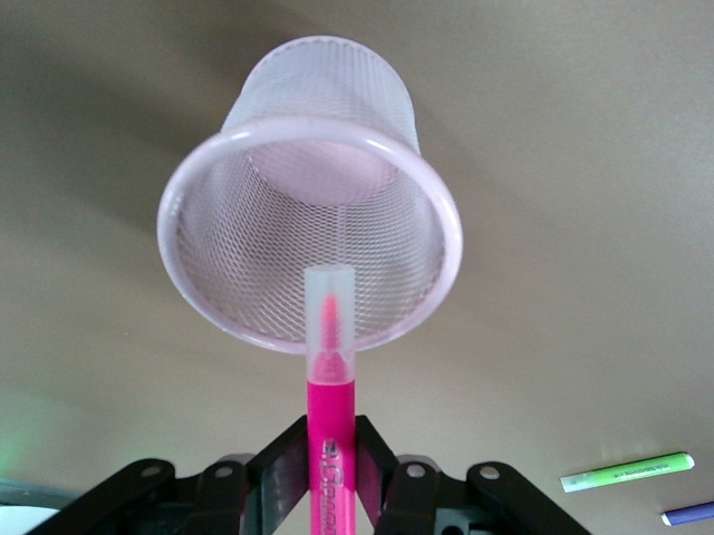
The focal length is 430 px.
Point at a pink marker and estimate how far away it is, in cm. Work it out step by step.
Position in the image: (328, 283)
Edge pixels: (309, 400), (354, 400)
Span in the image = 354 - 309 = 45 px
True span ≈ 1.4 cm
Depth = focal length * true span / span in the image = 430 * 1.4 / 45 = 13.4 cm
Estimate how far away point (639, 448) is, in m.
0.436
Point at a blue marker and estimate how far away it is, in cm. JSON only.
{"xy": [683, 517], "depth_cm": 55.0}
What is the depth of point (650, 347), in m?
0.322
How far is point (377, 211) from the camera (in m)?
0.204
